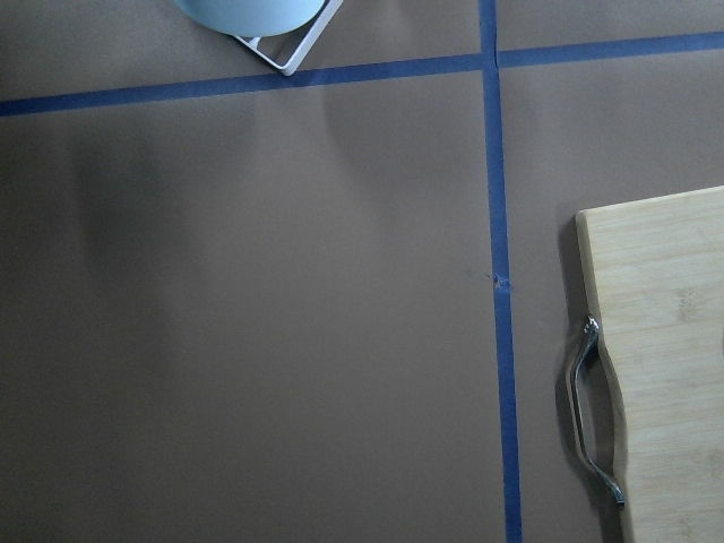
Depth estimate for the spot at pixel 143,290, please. 33.5 cm
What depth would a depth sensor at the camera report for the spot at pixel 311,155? 32.4 cm
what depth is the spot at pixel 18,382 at 34.1 cm
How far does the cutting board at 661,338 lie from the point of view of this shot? 29.9 cm
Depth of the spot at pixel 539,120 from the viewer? 31.3 cm
